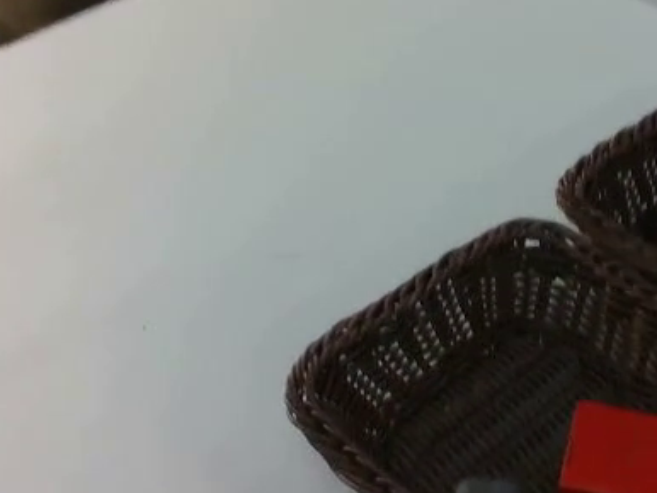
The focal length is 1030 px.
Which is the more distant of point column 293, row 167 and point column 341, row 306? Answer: point column 293, row 167
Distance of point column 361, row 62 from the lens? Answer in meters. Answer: 0.832
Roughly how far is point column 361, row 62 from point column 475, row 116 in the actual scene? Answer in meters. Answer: 0.119
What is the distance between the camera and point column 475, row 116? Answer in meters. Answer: 0.763
